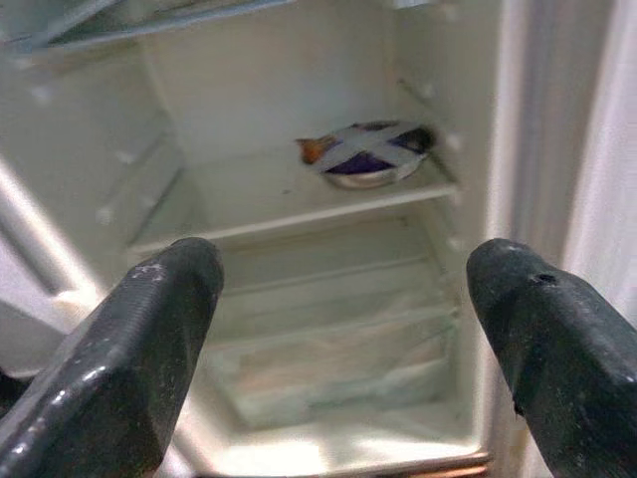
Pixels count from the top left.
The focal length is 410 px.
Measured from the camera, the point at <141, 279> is 7.2 centimetres away.
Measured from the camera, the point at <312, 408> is 65.1 centimetres away.
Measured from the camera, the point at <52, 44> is 35.1 centimetres away.
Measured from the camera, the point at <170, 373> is 7.1 centimetres away.
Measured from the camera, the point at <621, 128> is 22.6 centimetres away.
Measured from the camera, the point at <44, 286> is 36.6 centimetres away.
